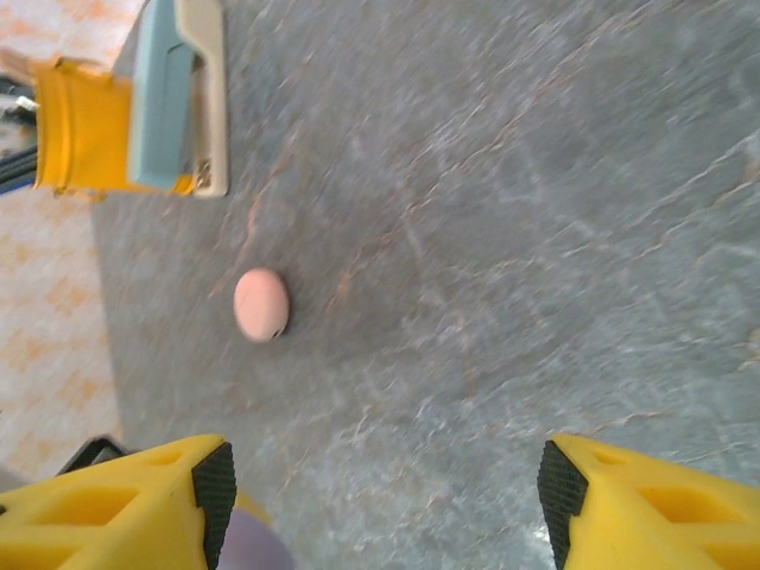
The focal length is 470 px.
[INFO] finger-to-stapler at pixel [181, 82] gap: 336 mm
